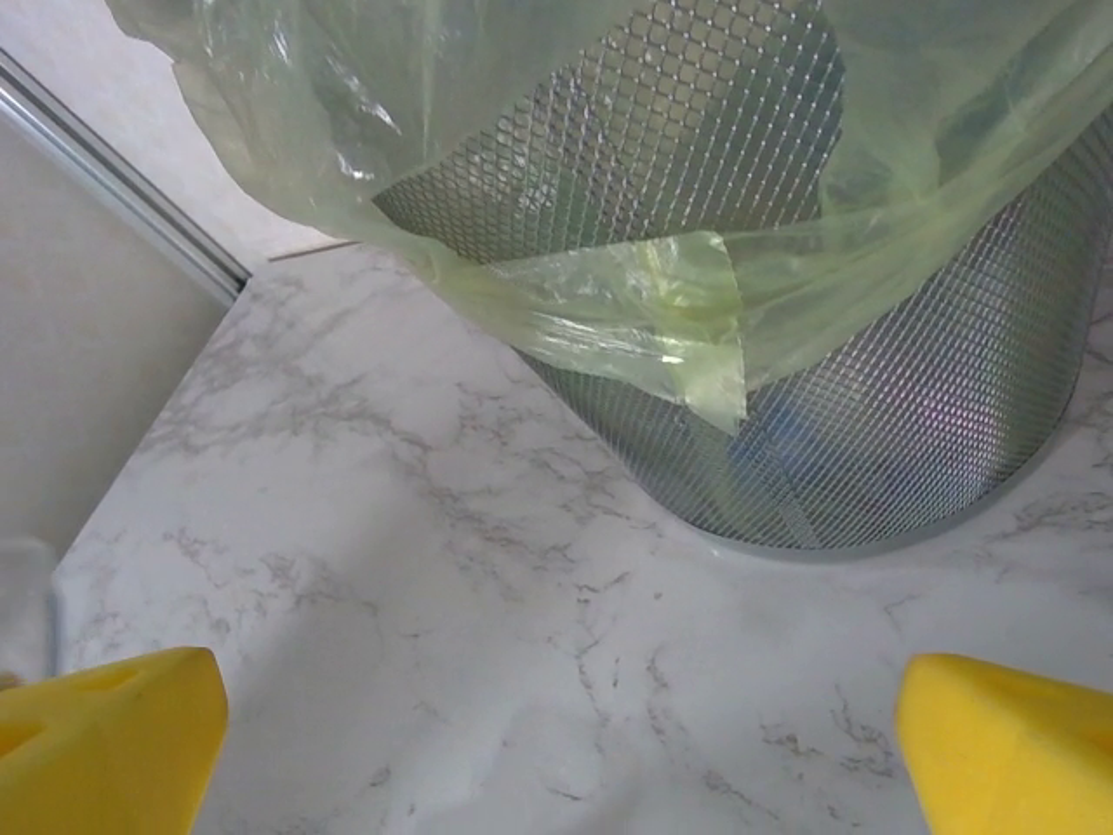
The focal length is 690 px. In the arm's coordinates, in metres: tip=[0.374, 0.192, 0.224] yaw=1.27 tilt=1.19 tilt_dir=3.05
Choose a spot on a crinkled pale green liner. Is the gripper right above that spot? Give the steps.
Crinkled pale green liner: pixel (644, 315)
Going straight down, the gripper lands: below the image
Gap right in the image ≈ 0.012 m
Gap up in the image ≈ 0.087 m
Image right, in the arm's axes = (cos(yaw), sin(yaw)) = (cos(1.27), sin(1.27)) = (0.296, 0.955)
Image up, in the arm's axes = (-sin(yaw), cos(yaw)) = (-0.955, 0.296)
Move = gap right × image right + gap up × image up = 0.012 × (0.296, 0.955) + 0.087 × (-0.955, 0.296) = (-0.080, 0.037) m
Goal = tip + move = (0.374, 0.192) + (-0.080, 0.037) = (0.294, 0.229) m
Distance to move = √((-0.080)² + 0.037²) = 0.088 m
Lined up (within 0.02 m)? 0.088 ≥ 0.02, so no
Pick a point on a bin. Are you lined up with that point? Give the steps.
Bin: pixel (905, 400)
Going straight down, the gripper lands: below the image
Gap right in the image ≈ 0.063 m
Gap up in the image ≈ 0.100 m
Image right, in the arm's axes = (cos(yaw), sin(yaw)) = (cos(1.27), sin(1.27)) = (0.296, 0.955)
Image up, in the arm's axes = (-sin(yaw), cos(yaw)) = (-0.955, 0.296)
Move = gap right × image right + gap up × image up = 0.063 × (0.296, 0.955) + 0.100 × (-0.955, 0.296) = (-0.077, 0.090) m
Goal = tip + move = (0.374, 0.192) + (-0.077, 0.090) = (0.297, 0.282) m
Distance to move = √((-0.077)² + 0.090²) = 0.118 m
Lined up (within 0.02 m)? 0.118 ≥ 0.02, so no
